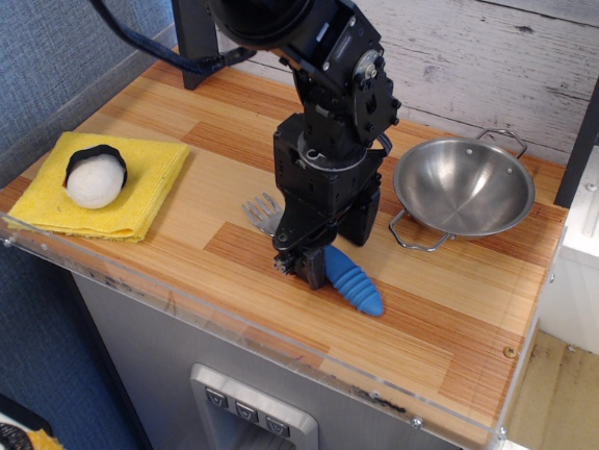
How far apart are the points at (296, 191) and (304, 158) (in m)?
0.040
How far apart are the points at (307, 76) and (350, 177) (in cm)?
9.7
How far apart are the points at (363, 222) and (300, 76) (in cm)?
14.9
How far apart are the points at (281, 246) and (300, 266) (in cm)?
3.3
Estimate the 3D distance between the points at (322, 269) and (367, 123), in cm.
11.5
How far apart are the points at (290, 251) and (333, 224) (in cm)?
3.6
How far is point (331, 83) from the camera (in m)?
0.287
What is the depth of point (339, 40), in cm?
27.4
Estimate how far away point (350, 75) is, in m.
0.296
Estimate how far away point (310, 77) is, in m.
0.293
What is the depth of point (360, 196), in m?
0.422
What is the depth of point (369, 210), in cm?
42.3
